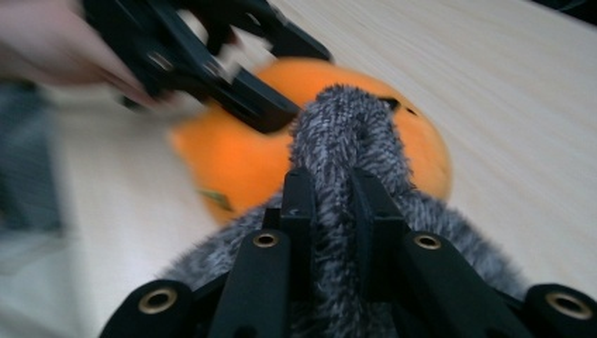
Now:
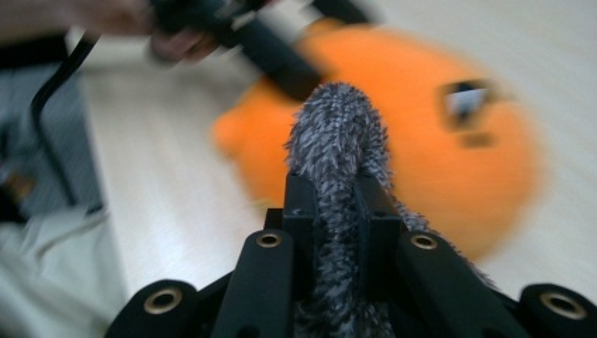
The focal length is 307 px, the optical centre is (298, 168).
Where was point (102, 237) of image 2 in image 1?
[70, 259]
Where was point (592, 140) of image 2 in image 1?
[526, 156]
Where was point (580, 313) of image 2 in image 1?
on the gripper
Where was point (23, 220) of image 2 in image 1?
out of view
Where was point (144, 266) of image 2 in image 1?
[111, 283]
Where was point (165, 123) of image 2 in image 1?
[137, 144]
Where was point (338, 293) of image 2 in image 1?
moved
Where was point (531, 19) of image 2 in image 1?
[476, 49]
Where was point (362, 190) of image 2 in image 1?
on the gripper
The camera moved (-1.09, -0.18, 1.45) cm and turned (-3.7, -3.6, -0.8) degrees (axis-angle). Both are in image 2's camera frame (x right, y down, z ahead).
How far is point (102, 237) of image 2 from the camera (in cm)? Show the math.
Same point in image 1: (70, 259)
Lens distortion: small
Without the rotation = (70, 259) rotated by (3.7, 3.6, 0.8) degrees = (101, 232)
Shift in y = 232 - 237 = -5 px, too small to triangulate
Depth: about 29.1 cm
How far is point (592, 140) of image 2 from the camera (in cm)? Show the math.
Same point in image 1: (526, 156)
Lens distortion: small
Without the rotation = (526, 156) rotated by (3.7, 3.6, 0.8) degrees = (559, 138)
Shift in x = 559 - 592 = -33 px
Pixels from centre = 559 - 298 = 261 px
Depth = (focal length * move right - pixels from centre * move ahead) / shift = (307 * (-1.09) - 261 * 1.45) / (-33) = (-334.63 - 378.45) / (-33) = -713.08 / (-33) = 21.6 cm
